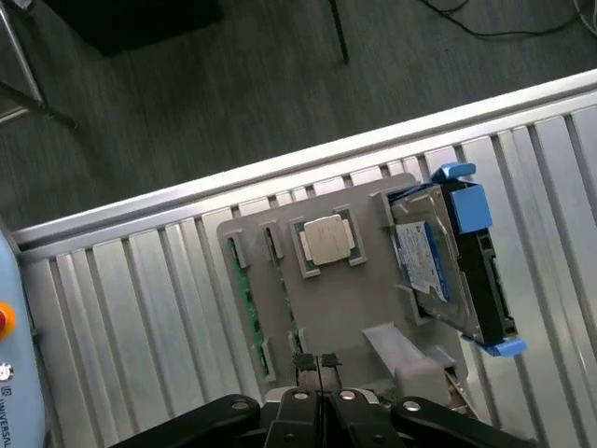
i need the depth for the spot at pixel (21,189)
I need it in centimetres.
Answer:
roughly 123 cm
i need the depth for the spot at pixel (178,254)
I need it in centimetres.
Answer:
roughly 38 cm
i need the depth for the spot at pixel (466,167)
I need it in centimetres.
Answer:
roughly 21 cm
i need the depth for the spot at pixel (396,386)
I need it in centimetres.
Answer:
roughly 24 cm
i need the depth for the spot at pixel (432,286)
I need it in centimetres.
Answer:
roughly 28 cm
